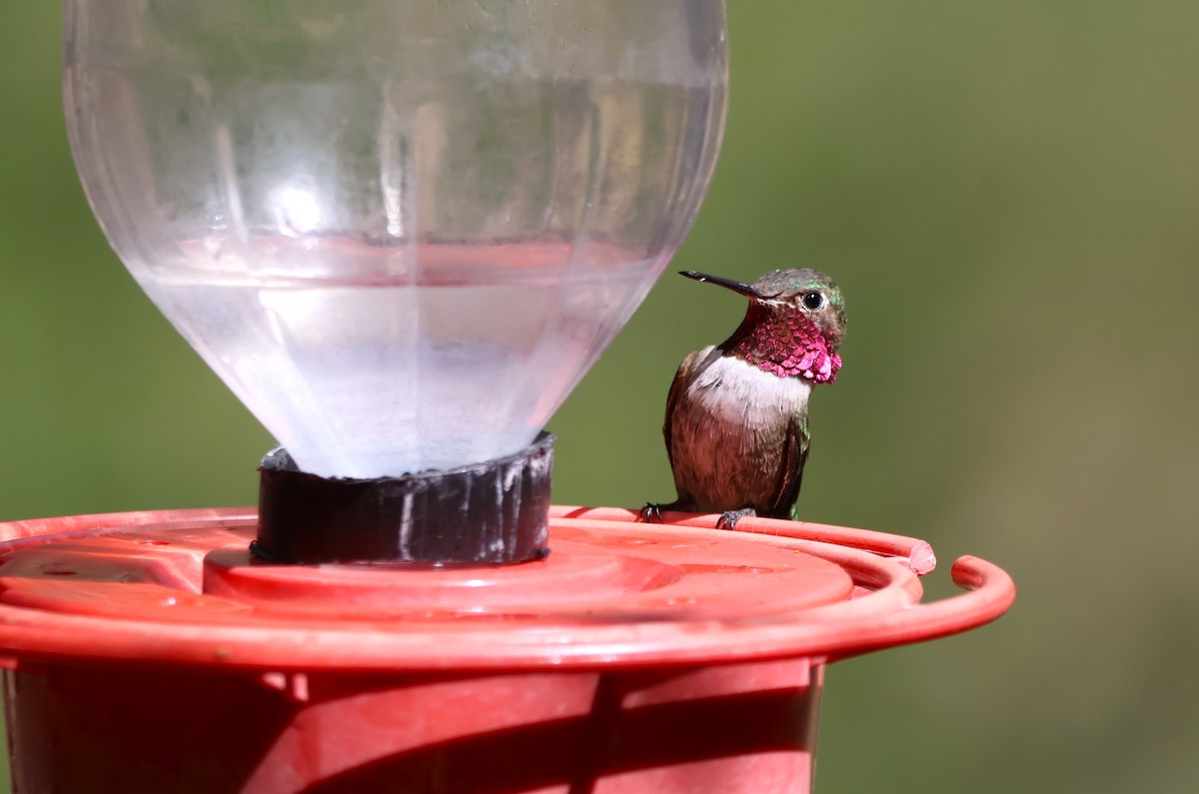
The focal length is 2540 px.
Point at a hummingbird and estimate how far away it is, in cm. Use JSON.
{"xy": [751, 399], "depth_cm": 51.2}
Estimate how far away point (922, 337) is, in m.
0.55
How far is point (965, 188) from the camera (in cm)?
55.3
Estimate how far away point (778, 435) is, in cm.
51.3
